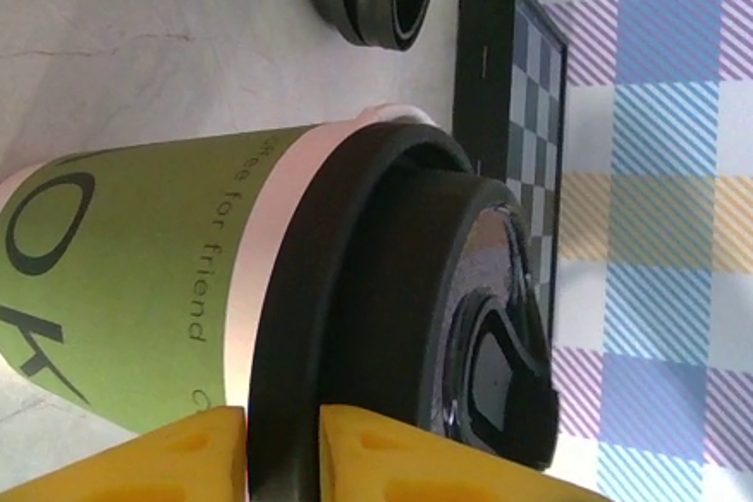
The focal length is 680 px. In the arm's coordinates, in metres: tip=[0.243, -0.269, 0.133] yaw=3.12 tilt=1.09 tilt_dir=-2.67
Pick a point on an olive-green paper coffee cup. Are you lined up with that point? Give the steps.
Olive-green paper coffee cup: at (117, 265)
Spot straight below the gripper: (283, 441)
Error right in the picture ≈ 0.016 m (measured in the arm's xy plane; from this camera angle, the point appears left of the landing spot)
Error up in the picture ≈ 0.020 m
Picture right, in the arm's axes = (cos(yaw), sin(yaw)) = (cos(3.12), sin(3.12)) = (-1.000, 0.022)
Picture up, in the arm's axes = (-sin(yaw), cos(yaw)) = (-0.022, -1.000)
Move = error right × picture right + error up × picture up = 0.016 × (-1.000, 0.022) + 0.020 × (-0.022, -1.000) = (-0.016, -0.020) m
New position = tip + move = (0.243, -0.269) + (-0.016, -0.020) = (0.227, -0.289) m
Length of the move = √((-0.016)² + (-0.020)²) = 0.026 m
Lined up (within 0.02 m)? 0.026 ≥ 0.02, so no
